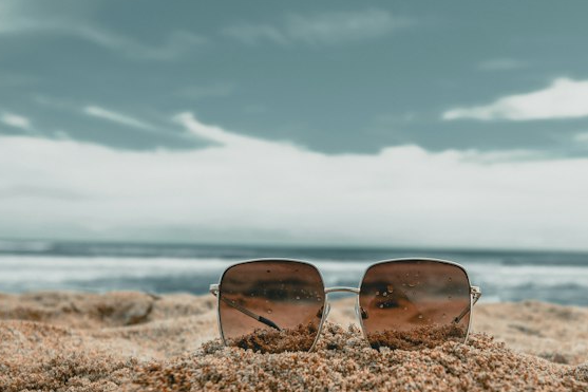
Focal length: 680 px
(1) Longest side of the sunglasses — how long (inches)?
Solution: About 5.4 inches
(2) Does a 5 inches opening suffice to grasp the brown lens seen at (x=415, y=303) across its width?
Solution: Yes
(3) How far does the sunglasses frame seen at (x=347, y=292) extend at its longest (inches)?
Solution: About 5.9 inches
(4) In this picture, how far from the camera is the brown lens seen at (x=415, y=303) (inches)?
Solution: About 14.2 inches
